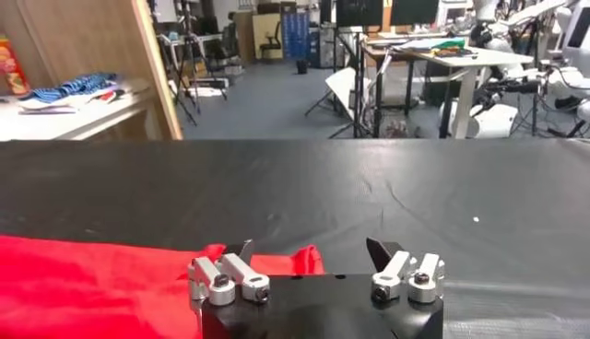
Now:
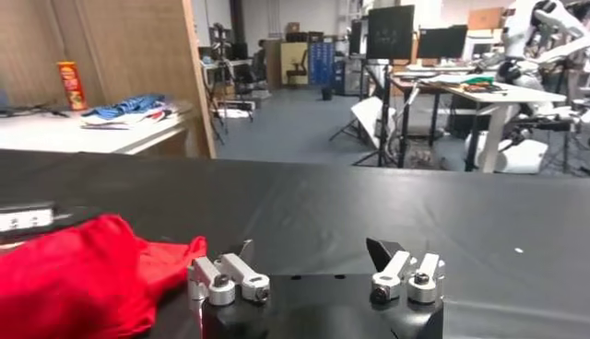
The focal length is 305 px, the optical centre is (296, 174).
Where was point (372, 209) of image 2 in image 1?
[327, 184]
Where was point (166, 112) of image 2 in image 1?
[118, 92]
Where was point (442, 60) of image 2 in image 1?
[416, 26]
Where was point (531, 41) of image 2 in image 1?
[502, 3]
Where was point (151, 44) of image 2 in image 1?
[97, 17]
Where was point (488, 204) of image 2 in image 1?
[448, 171]
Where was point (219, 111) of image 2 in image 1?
[190, 90]
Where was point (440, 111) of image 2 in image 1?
[414, 79]
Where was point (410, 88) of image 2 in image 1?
[382, 56]
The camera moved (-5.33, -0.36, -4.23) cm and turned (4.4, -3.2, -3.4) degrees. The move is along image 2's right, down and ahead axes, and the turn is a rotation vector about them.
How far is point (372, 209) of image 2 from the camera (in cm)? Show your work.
Same point in image 1: (327, 184)
Lens distortion: small
With the camera's turn undone = (327, 184) rotated by (-4.4, 3.2, 3.4) degrees = (343, 210)
Disparity in x = 343 - 372 = -29 px
Pixels from centre = 343 - 296 = 47 px
Depth = (focal length * move right - pixels from centre * move ahead) / disparity = (305 * (-5.33) - 47 * (-4.23)) / (-29) = (-1625.65 - (-198.81)) / (-29) = -1426.84 / (-29) = 49.2 cm
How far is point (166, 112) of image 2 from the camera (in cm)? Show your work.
Same point in image 1: (118, 92)
Lens distortion: small
With the camera's turn undone = (118, 92) rotated by (-4.4, 3.2, 3.4) degrees = (147, 109)
Disparity in x = 147 - 166 = -19 px
Pixels from centre = 147 - 296 = -149 px
Depth = (focal length * move right - pixels from centre * move ahead) / disparity = (305 * (-5.33) - (-149) * (-4.23)) / (-19) = (-1625.65 - 630.27) / (-19) = -2255.92 / (-19) = 118.7 cm
